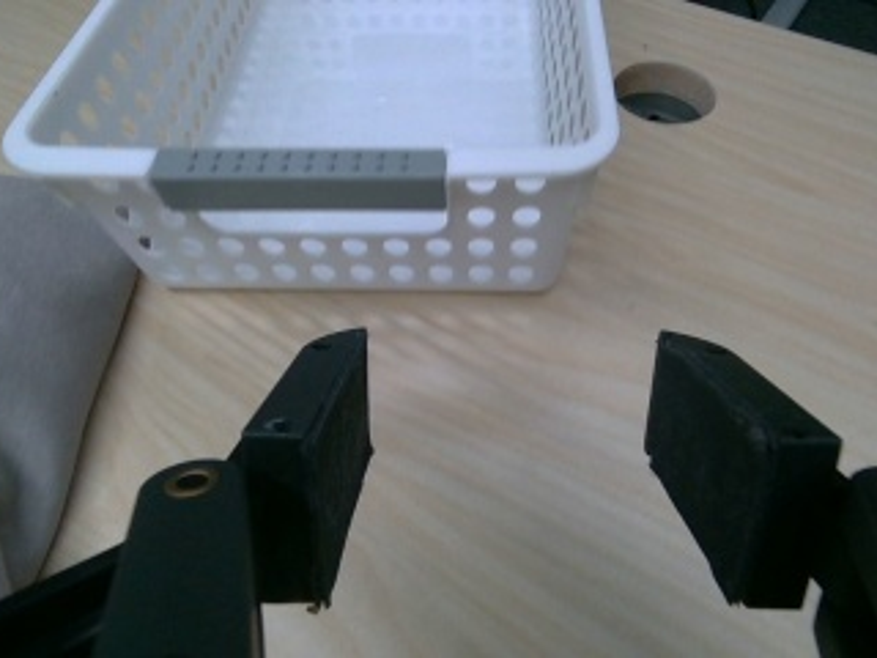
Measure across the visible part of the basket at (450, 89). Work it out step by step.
True size ≈ 17.4 cm
Edge pixels: (4, 145), (615, 145)
Apparent size = 615 - 4 = 611 px
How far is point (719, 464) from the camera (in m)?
0.079
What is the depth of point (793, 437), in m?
0.069
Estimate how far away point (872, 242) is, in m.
0.233
